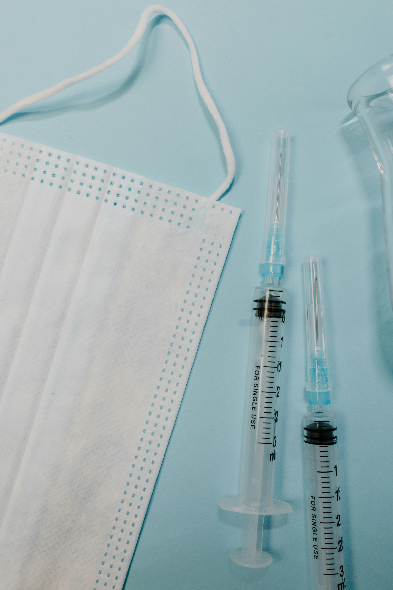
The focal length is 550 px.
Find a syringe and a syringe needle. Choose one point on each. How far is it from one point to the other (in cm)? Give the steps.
Syringe: at (262, 374), depth ≈ 18.2 cm
Syringe needle: at (316, 306), depth ≈ 18.0 cm
Gap in the image plane ≈ 2.8 cm
Depth gap = 18.2 − 18.0 = 0.2 cm
Distance = √(gap in the image plane² + depth gap²) = √(2.8² + 0.2²) = 2.8 cm
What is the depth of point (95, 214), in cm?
18.1
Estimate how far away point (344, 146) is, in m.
0.195
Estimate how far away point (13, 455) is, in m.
0.174
